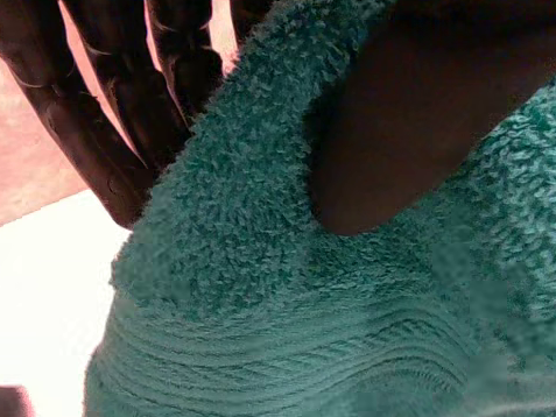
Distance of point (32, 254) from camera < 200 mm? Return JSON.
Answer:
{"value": false}
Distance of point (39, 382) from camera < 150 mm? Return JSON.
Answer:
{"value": false}
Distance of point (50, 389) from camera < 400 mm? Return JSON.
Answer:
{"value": true}
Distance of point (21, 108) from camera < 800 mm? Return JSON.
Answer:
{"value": true}
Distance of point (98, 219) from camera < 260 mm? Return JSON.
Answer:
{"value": false}
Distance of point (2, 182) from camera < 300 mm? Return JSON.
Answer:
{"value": false}
